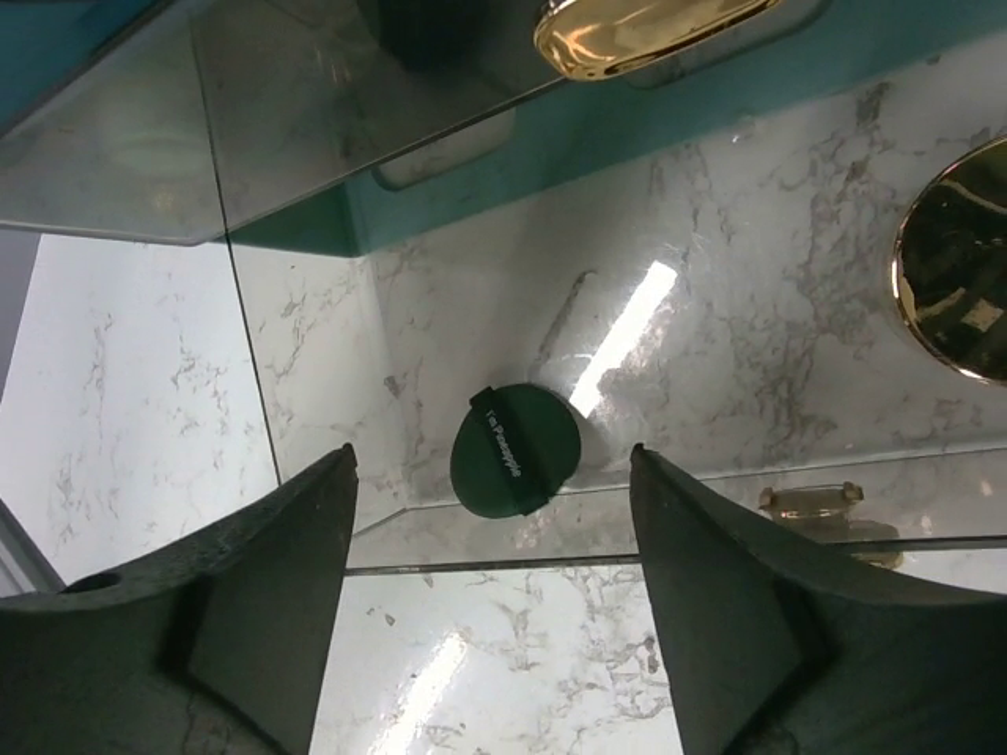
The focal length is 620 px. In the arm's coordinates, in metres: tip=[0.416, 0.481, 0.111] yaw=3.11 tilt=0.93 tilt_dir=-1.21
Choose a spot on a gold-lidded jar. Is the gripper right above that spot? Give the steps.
Gold-lidded jar: at (960, 260)
Going straight down, the gripper lands at: (607, 427)
Error right in the image ≈ 0.098 m
Error up in the image ≈ 0.046 m
Image right, in the arm's axes = (cos(yaw), sin(yaw)) = (cos(3.11), sin(3.11)) = (-1.000, 0.032)
Image up, in the arm's axes = (-sin(yaw), cos(yaw)) = (-0.032, -1.000)
Move = error right × image right + error up × image up = 0.098 × (-1.000, 0.032) + 0.046 × (-0.032, -1.000) = (-0.099, -0.043) m
Target = tip + move = (0.416, 0.481) + (-0.099, -0.043) = (0.317, 0.438) m
Distance to move = √((-0.099)² + (-0.043)²) = 0.108 m
Lined up (within 0.02 m)? 0.108 ≥ 0.02, so no
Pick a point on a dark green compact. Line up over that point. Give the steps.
Dark green compact: at (515, 450)
Going straight down, the gripper lands at: (607, 427)
Error right in the image ≈ -0.027 m
Error up in the image ≈ -0.007 m
Image right, in the arm's axes = (cos(yaw), sin(yaw)) = (cos(3.11), sin(3.11)) = (-1.000, 0.032)
Image up, in the arm's axes = (-sin(yaw), cos(yaw)) = (-0.032, -1.000)
Move = error right × image right + error up × image up = -0.027 × (-1.000, 0.032) + (-0.007) × (-0.032, -1.000) = (0.027, 0.006) m
Target = tip + move = (0.416, 0.481) + (0.027, 0.006) = (0.443, 0.487) m
Distance to move = √(0.027² + 0.006²) = 0.028 m
Already lined up (within 0.02 m)? 0.028 ≥ 0.02, so no
